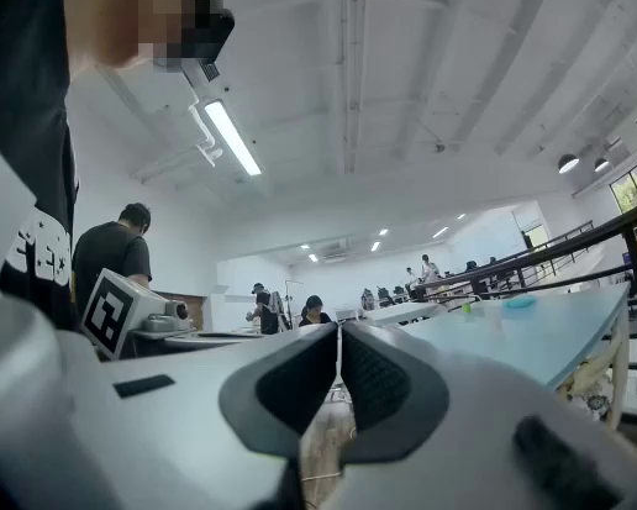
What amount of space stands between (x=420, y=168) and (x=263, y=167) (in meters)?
3.325

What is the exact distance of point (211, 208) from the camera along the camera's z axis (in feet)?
12.116

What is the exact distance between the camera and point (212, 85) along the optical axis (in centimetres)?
158.6

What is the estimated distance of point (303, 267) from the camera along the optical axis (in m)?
6.014

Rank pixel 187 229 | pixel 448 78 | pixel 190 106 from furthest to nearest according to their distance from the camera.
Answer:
pixel 187 229
pixel 448 78
pixel 190 106

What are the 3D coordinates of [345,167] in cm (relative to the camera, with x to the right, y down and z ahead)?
(50.9, -174.3, 343.8)

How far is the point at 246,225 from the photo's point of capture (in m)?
3.712

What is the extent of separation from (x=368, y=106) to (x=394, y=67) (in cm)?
70.9

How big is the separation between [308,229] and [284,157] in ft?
4.552

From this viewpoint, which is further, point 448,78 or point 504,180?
point 504,180

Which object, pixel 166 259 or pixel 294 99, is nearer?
pixel 294 99

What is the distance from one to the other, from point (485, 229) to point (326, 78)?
6291mm

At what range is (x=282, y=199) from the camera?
3.713 m

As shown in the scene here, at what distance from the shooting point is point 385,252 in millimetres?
5685

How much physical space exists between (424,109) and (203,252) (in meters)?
4.699

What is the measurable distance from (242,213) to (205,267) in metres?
1.314

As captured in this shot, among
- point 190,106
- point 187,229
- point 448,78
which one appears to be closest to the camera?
point 190,106

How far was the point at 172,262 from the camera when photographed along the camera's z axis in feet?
8.865

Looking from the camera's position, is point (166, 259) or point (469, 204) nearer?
point (166, 259)

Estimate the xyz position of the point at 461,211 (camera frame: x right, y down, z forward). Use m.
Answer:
(3.073, -0.886, 3.296)

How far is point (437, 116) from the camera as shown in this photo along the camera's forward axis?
2.551 metres

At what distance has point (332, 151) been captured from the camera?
10.170ft

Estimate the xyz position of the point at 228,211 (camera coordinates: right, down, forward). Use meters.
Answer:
(-1.948, -0.898, 3.826)
